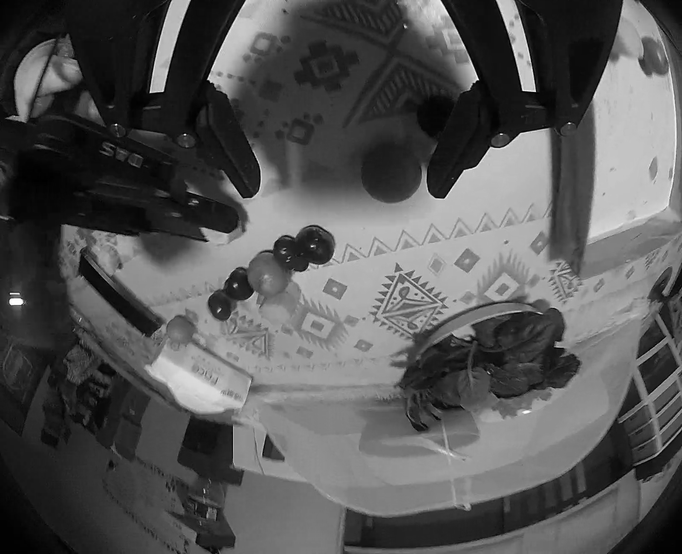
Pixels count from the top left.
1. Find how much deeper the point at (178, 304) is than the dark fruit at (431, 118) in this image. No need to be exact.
Something like 14 centimeters.
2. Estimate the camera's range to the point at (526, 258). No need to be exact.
19 centimeters or so.
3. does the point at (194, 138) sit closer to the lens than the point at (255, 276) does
yes
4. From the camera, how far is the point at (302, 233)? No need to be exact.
The depth is 18 centimeters.
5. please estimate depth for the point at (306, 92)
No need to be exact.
I'd say 13 centimeters.
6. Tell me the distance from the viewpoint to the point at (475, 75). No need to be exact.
The point at (475, 75) sits about 11 centimeters away.
